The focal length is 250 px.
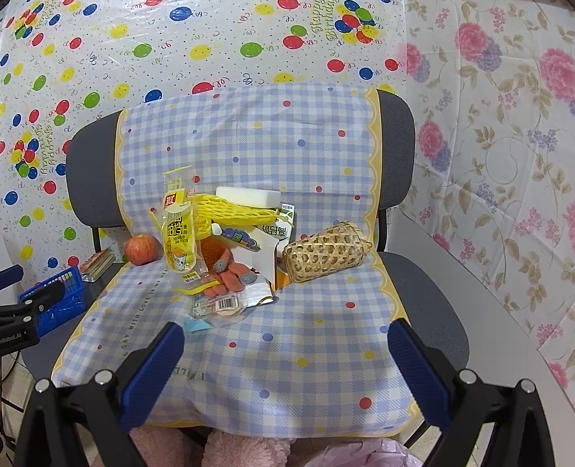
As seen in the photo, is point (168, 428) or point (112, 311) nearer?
point (168, 428)

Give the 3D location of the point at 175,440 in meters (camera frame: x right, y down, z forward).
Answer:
(-0.193, 0.350, 0.290)

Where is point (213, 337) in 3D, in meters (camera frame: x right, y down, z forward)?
(-0.102, 0.141, 0.316)

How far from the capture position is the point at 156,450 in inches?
9.89

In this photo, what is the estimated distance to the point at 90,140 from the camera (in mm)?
448

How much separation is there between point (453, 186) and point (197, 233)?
0.609 m

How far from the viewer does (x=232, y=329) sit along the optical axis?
1.087 feet

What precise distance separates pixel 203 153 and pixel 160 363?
1.486ft

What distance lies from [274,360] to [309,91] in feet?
1.602

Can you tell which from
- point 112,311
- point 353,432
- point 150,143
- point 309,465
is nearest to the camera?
point 353,432

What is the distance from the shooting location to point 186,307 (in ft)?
1.195

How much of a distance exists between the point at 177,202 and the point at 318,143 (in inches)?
11.33

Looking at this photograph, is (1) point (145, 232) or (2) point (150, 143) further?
(1) point (145, 232)

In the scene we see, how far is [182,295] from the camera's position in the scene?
0.389m

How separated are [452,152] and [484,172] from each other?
115mm

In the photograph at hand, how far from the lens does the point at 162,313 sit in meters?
0.351

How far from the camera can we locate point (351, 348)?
306 mm

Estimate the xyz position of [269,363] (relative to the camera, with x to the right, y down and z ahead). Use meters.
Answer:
(-0.023, 0.163, 0.288)

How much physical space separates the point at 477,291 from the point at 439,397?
0.611m

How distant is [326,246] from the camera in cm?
42.0

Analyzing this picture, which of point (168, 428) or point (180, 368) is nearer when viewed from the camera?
point (180, 368)

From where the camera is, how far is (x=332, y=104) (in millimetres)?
459

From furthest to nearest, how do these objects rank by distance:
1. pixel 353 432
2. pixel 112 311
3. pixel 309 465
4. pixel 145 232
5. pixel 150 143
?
pixel 145 232 > pixel 150 143 > pixel 112 311 > pixel 309 465 > pixel 353 432
